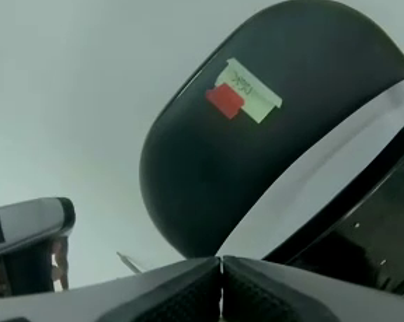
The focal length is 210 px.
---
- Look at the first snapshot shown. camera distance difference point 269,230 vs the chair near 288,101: 27 centimetres
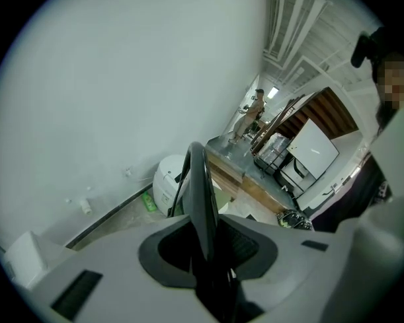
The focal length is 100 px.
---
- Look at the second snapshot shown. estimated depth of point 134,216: 76 centimetres
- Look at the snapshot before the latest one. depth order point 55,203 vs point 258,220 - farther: point 258,220
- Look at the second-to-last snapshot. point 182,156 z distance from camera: 29 centimetres
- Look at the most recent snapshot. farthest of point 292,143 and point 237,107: point 237,107
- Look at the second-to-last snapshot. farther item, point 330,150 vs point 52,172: point 52,172
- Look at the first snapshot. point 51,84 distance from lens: 39 centimetres
